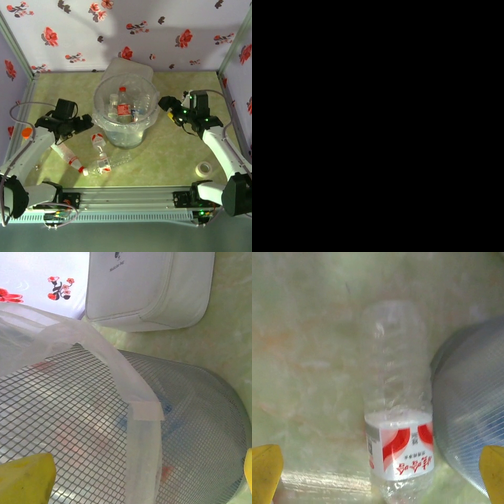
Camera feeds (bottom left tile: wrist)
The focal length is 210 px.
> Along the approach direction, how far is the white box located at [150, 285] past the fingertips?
0.236 meters
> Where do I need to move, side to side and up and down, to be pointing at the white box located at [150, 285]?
right: 0.004 meters; up: 0.066 meters
